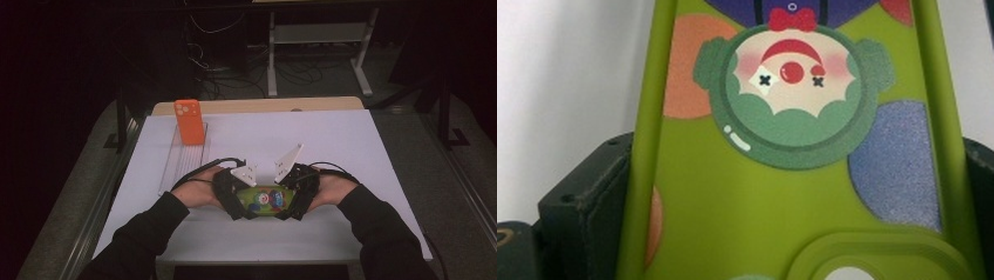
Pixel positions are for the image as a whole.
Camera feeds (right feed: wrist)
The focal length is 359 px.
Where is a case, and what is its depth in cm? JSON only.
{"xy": [777, 203], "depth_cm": 7.1}
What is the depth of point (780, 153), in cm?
7.4
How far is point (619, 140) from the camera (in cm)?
8.2
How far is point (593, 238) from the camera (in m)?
0.060
